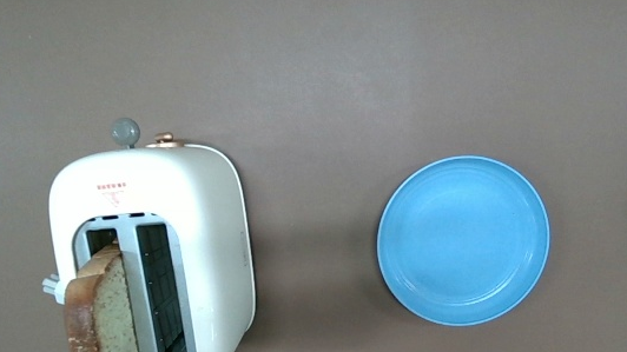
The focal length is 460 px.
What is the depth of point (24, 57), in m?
0.497
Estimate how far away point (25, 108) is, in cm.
50.6
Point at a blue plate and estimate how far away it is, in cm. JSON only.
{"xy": [463, 239], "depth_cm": 53.9}
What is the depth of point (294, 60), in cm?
50.5
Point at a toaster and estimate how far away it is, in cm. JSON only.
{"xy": [212, 234], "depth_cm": 39.1}
